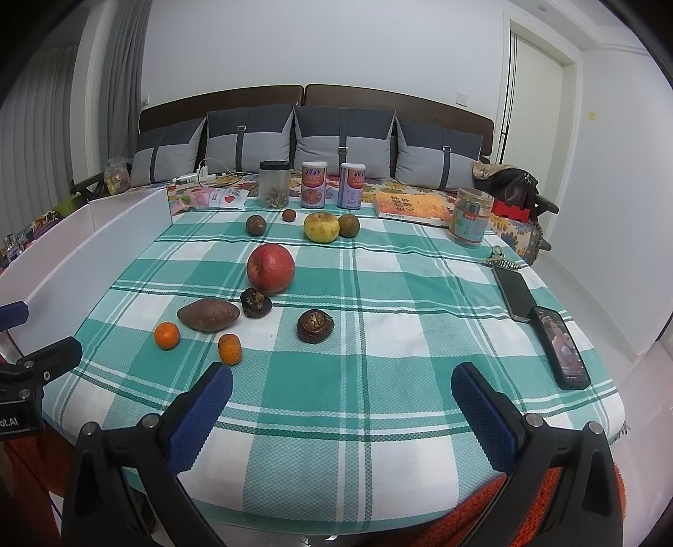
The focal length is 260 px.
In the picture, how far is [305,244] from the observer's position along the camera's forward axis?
19.10 inches

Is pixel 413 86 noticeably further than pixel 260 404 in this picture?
Yes

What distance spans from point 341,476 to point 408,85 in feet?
6.210

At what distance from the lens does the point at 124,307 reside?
11.49 inches

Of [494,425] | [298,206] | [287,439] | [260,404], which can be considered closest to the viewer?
[494,425]

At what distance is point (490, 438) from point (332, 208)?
0.654m

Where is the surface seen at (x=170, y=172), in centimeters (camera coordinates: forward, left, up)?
(122.7, 105.0, 72.0)

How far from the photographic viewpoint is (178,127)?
3.897 ft

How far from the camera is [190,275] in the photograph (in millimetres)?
372

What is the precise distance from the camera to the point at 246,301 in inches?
11.68

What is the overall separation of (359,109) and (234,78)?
88.0 centimetres

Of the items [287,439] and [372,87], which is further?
[372,87]

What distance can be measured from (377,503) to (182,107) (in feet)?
6.796

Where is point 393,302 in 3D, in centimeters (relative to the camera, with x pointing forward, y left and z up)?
(35.9, -7.4, -1.9)

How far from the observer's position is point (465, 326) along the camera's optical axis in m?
0.326

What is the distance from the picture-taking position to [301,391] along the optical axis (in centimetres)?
23.5

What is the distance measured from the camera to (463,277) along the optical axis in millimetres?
431

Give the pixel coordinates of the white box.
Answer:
(84, 252)
